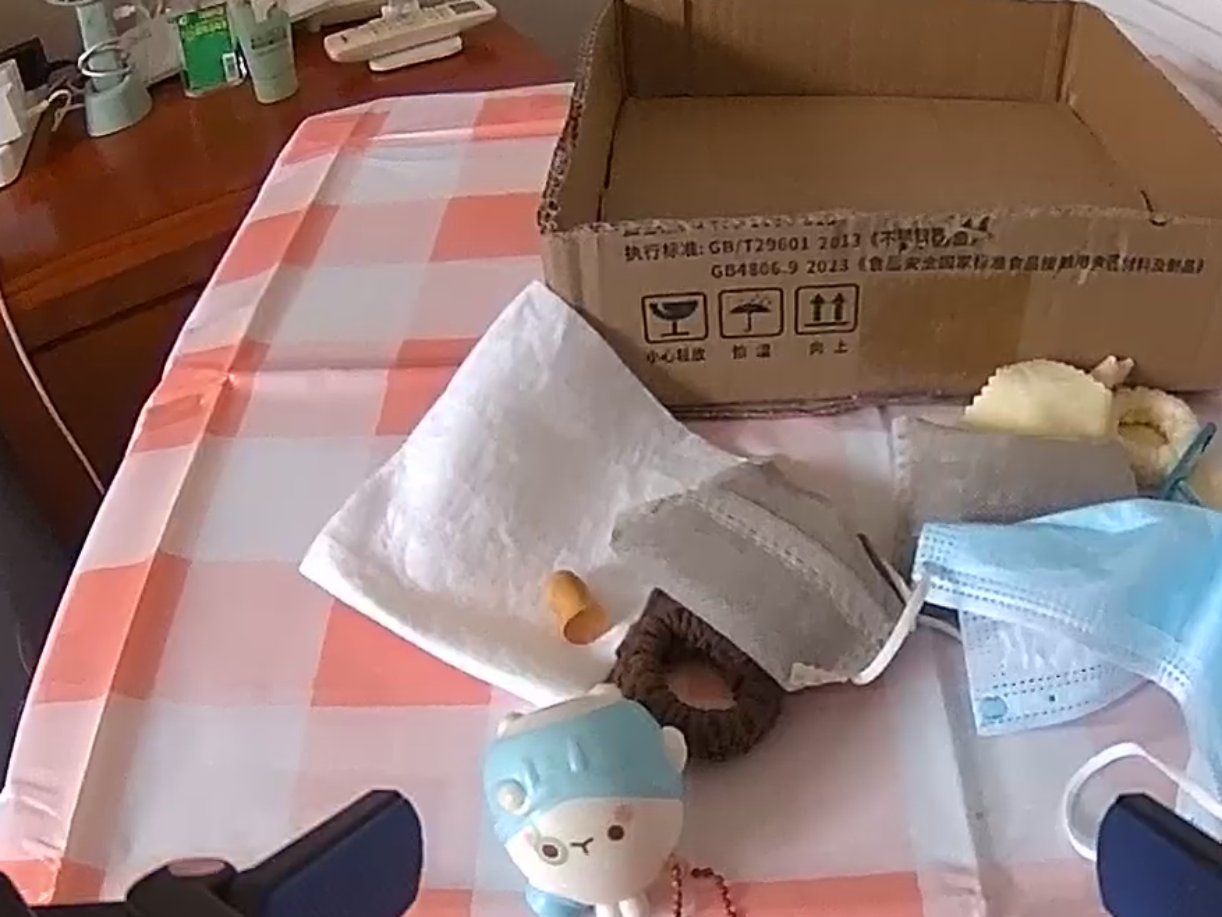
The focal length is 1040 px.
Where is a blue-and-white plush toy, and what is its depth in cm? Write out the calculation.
Pixel: (576, 779)
Endpoints: (486, 799), (682, 811)
Size in the image = √((682 - 486)² + (811 - 799)²) = 196 px
True size ≈ 4.4 cm
Depth = focal length · true size / size in the image = 1040 · 4.4 / 196 = 23.3 cm
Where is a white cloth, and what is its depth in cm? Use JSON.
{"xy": [545, 441], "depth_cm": 31.2}
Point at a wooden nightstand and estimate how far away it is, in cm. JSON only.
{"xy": [112, 233], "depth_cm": 55.1}
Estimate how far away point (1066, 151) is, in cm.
47.0
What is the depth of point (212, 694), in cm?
27.5
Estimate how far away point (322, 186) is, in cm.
46.3
